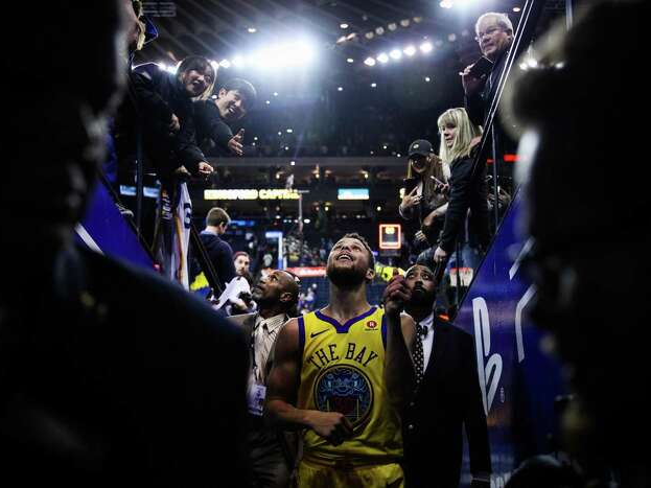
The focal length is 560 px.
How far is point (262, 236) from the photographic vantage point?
31.5 meters

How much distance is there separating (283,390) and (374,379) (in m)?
0.48

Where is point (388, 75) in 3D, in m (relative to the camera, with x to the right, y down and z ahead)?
(2.52, -6.75, 22.29)

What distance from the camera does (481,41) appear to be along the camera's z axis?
12.3 ft

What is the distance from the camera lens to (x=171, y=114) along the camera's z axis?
3.77 metres

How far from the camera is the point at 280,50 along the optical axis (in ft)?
51.5

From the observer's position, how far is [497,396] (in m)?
2.88

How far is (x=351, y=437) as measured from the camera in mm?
2657

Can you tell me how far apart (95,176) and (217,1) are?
15.0m

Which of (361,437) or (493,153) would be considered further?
(493,153)

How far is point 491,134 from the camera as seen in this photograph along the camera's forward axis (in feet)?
10.9

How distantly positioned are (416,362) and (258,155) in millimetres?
25209

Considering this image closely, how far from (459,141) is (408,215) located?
112 centimetres

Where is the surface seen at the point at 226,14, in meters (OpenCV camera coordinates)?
(-2.63, -6.08, 14.76)

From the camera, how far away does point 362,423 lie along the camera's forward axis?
2.79 meters

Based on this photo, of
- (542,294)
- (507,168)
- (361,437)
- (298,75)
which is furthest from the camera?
(298,75)

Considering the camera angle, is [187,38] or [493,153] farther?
[187,38]

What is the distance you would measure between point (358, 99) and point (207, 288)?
21902mm

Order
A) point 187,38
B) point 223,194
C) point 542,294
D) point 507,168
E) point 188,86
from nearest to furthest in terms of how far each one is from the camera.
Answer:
point 542,294
point 507,168
point 188,86
point 187,38
point 223,194

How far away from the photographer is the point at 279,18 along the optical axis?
14.8m

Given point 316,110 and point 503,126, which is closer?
point 503,126

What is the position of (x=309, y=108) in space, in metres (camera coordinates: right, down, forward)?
(-0.78, -6.75, 27.67)

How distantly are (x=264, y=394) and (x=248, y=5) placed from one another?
13.0 meters
